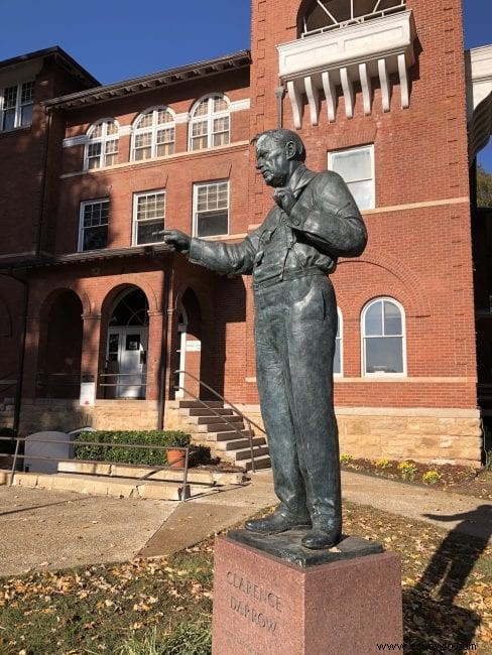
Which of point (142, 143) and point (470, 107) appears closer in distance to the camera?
point (470, 107)

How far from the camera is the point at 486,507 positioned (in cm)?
883

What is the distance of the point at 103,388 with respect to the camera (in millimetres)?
16016

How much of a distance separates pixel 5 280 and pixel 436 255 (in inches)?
562

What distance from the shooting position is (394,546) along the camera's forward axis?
6207 millimetres

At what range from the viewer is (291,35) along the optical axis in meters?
15.7

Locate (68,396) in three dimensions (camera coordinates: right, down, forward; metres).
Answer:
(-5.96, 2.31, 17.98)

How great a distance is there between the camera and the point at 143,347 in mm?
18062

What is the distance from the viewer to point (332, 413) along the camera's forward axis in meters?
3.01

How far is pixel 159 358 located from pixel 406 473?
22.3 ft

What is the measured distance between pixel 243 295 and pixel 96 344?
4592 millimetres

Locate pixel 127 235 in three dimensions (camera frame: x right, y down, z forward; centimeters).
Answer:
(-409, -319, 1856)

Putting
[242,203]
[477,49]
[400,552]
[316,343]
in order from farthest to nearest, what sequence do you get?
[242,203] > [477,49] > [400,552] > [316,343]

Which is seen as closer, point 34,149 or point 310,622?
point 310,622

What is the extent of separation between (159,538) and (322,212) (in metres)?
4.97

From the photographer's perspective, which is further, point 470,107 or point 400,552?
point 470,107

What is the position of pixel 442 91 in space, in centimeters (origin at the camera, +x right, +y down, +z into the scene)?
(509, -614, 1395)

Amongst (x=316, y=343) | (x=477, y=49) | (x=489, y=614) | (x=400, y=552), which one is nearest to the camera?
(x=316, y=343)

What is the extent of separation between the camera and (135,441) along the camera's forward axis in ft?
40.9

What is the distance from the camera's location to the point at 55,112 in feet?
65.5

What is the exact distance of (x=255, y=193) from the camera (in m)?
15.6

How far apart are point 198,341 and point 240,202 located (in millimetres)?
4614

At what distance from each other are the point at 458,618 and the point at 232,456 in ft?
28.0
